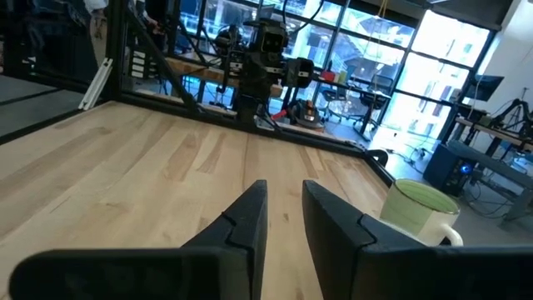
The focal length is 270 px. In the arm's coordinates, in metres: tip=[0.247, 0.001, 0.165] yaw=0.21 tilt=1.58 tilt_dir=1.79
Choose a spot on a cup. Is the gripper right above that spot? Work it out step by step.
Cup: pixel (420, 211)
Where the gripper would land: below the picture
Gap right in the picture ~ 0.211 m
Gap up in the picture ~ 0.199 m
Picture right, in the arm's axes = (cos(yaw), sin(yaw)) = (cos(0.21), sin(0.21)) = (0.978, 0.208)
Picture up, in the arm's axes = (-sin(yaw), cos(yaw)) = (-0.208, 0.978)
Move = gap right * picture right + gap up * picture up = 0.211 * (0.978, 0.208) + 0.199 * (-0.208, 0.978) = (0.165, 0.239) m
Goal = tip + move = (0.247, 0.001) + (0.165, 0.239) = (0.412, 0.240) m
Length of the move = sqrt(0.165**2 + 0.239**2) = 0.290 m
Lined up (within 0.02 m)? 0.290 >= 0.02, so no
